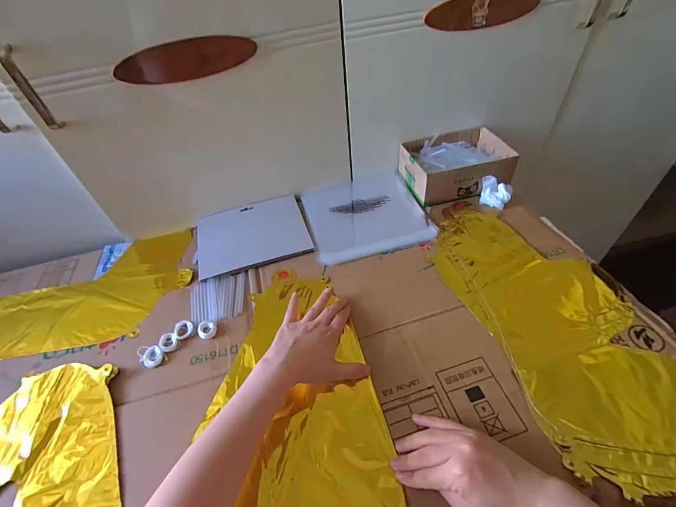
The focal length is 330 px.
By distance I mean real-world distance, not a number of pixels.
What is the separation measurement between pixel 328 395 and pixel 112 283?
411 millimetres

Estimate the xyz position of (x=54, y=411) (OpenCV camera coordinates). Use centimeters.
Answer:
(-35.0, 19.6, 41.3)

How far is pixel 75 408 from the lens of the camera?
0.413 m

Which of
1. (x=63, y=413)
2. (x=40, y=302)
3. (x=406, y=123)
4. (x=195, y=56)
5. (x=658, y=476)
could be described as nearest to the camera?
(x=658, y=476)

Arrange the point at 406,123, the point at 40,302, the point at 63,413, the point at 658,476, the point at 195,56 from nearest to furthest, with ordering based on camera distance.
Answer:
the point at 658,476
the point at 63,413
the point at 195,56
the point at 40,302
the point at 406,123

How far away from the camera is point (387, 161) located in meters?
0.721

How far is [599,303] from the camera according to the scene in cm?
46.8

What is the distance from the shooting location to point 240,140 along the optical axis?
63.4 centimetres

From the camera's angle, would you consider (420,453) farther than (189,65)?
No

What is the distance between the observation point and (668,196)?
124.8cm

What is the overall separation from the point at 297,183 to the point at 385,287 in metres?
0.322

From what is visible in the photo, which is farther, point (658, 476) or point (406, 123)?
point (406, 123)

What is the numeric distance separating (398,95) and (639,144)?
38.90 inches

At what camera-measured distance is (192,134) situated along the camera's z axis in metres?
0.588

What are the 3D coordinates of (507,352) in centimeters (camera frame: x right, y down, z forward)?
(21.7, 12.7, 42.7)

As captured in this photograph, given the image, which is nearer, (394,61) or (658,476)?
(658,476)

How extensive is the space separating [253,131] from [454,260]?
43.7 cm

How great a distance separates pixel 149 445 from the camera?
0.378 m

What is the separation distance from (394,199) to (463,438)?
433mm

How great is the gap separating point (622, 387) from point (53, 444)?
2.197 feet

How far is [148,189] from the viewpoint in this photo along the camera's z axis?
1.948 ft

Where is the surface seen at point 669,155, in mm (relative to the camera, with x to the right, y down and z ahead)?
(1008, -297, 1012)

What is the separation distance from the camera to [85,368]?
44.0 cm
